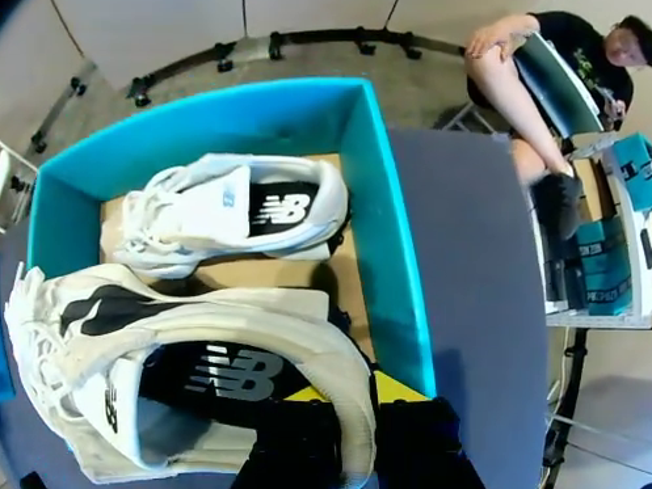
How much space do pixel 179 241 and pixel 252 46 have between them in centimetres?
166.4

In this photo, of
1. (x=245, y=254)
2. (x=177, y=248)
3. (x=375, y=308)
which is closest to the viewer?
(x=177, y=248)

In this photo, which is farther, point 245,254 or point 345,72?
point 345,72

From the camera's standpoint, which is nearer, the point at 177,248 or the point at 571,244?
the point at 177,248

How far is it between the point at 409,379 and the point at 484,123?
1.63 m

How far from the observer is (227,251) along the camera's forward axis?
0.734ft

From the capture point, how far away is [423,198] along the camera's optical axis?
36.6 centimetres

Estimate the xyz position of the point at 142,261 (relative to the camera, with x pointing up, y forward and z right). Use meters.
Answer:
(-0.012, 0.241, -0.192)

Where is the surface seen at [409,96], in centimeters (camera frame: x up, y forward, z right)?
(84.4, 134.1, 43.9)

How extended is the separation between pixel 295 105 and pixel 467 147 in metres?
0.30

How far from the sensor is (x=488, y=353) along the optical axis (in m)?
0.33

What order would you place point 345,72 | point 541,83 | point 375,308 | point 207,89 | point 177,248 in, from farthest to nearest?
point 345,72, point 207,89, point 541,83, point 375,308, point 177,248

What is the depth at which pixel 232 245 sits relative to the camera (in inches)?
8.36

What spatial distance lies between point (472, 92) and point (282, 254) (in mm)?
914

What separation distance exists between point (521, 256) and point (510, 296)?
0.07 m

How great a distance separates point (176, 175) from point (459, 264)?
359 millimetres

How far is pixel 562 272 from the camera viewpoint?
969mm

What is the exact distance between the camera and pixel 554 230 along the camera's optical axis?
64.9cm

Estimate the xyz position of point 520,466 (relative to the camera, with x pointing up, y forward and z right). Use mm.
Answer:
(-410, 290, 352)

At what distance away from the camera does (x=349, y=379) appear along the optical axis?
0.09 m

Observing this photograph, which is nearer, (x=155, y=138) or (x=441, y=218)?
(x=155, y=138)

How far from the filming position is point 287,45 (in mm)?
1337

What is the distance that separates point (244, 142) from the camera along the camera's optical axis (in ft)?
0.93
